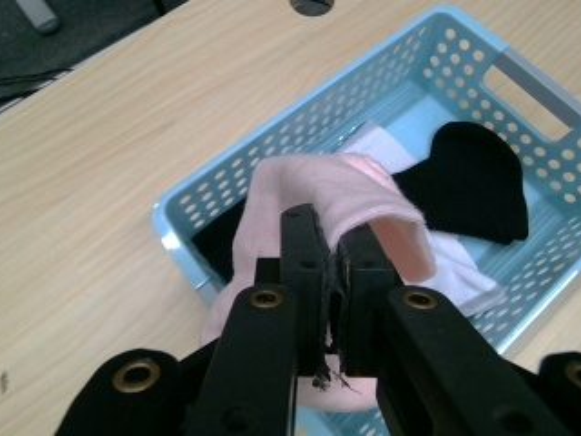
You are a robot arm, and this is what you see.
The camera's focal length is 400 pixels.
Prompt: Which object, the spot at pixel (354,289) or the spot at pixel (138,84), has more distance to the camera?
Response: spot at pixel (138,84)

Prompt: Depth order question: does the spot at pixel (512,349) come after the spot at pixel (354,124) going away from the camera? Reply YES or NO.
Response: NO

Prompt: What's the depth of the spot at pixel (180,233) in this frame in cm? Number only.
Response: 29.8

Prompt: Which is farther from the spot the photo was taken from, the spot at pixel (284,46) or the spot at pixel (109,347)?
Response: spot at pixel (284,46)

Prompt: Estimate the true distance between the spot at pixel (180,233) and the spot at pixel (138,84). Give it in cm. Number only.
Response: 18.5

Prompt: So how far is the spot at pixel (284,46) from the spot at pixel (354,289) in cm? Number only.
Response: 38.3

